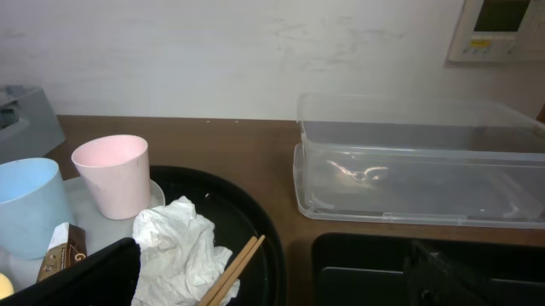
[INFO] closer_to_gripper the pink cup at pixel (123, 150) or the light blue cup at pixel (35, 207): the light blue cup
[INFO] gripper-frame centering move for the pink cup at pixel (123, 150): left: 18.4 cm; down: 6.9 cm
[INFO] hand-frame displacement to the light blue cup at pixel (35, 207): left: 21.7 cm; down: 8.0 cm; forward: 13.4 cm
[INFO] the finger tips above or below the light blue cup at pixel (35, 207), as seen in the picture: below
